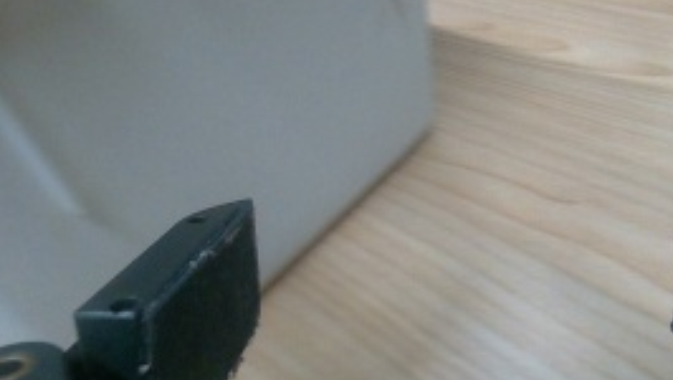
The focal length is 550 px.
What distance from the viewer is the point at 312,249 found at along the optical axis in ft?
0.628

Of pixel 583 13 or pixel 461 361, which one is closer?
pixel 461 361

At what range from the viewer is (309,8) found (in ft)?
0.489

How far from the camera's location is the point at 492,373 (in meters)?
0.144

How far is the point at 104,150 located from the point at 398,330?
0.091 metres

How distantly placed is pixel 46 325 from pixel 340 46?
0.335 ft

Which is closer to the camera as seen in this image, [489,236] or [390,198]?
[489,236]

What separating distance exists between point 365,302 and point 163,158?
7.4 cm

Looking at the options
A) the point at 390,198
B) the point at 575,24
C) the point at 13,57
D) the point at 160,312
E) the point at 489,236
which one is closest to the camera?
the point at 160,312

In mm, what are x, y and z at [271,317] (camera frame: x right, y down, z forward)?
(-19, 40, 174)

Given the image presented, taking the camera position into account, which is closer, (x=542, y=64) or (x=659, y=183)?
(x=659, y=183)

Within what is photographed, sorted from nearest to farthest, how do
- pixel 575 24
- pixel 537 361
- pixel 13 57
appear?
pixel 13 57
pixel 537 361
pixel 575 24

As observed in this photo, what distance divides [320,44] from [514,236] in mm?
87

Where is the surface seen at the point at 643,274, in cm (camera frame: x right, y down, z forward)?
(9.3, 2.6, 15.5)

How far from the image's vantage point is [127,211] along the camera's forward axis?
0.131 metres

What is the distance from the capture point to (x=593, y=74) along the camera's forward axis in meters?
0.233

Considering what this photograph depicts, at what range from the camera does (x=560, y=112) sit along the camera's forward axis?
8.59 inches

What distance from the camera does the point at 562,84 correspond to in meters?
0.231

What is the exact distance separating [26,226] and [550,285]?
134 mm

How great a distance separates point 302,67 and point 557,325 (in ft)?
0.336

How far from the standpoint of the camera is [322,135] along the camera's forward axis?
0.563 feet

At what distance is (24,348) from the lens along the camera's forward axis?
6.9 cm

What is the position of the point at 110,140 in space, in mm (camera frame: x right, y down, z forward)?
(-46, -10, 122)
